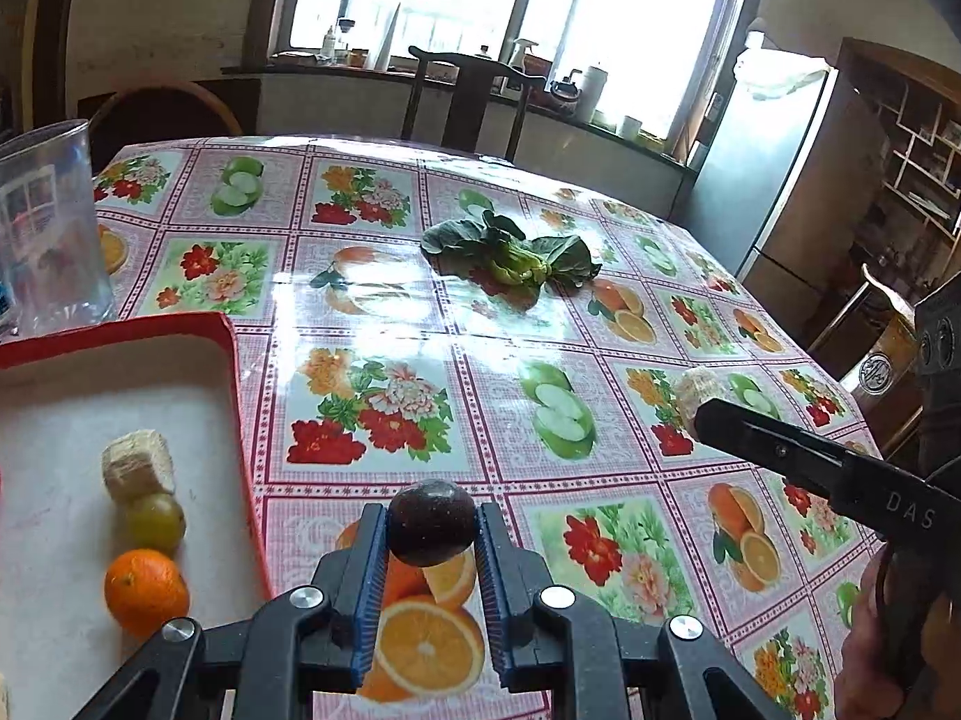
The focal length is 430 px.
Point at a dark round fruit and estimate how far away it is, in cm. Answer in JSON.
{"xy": [429, 531], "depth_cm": 11.1}
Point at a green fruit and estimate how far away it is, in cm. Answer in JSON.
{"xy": [155, 518], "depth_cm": 14.9}
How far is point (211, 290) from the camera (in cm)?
28.8
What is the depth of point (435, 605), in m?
0.18
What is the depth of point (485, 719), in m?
0.14
